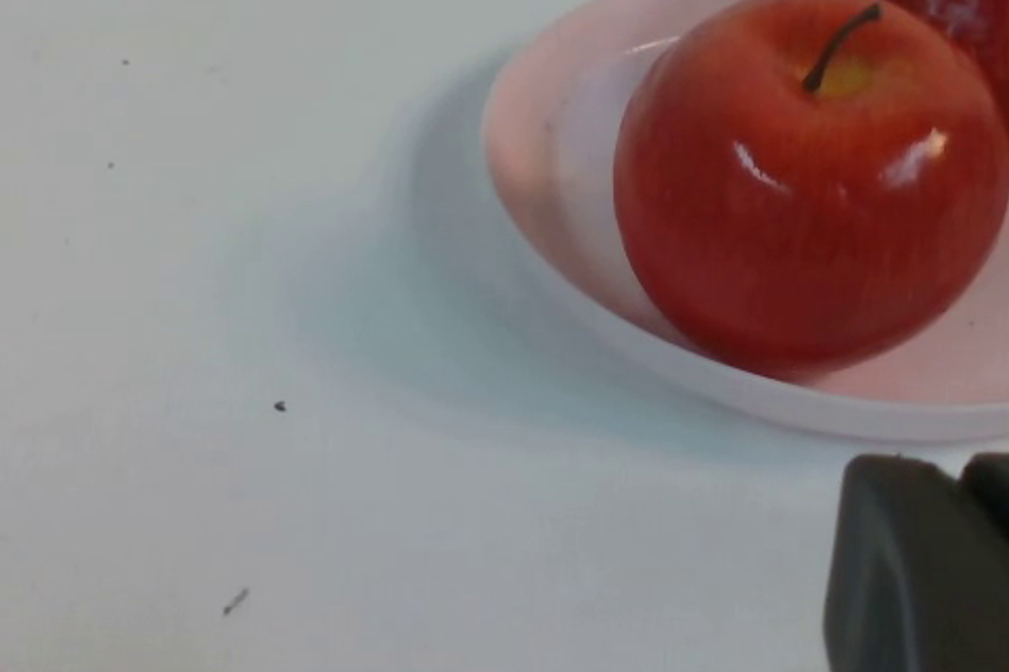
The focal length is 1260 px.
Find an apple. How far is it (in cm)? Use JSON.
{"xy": [813, 162], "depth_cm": 23.5}
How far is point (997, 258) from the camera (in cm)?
31.3
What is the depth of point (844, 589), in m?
0.112
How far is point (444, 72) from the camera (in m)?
0.375
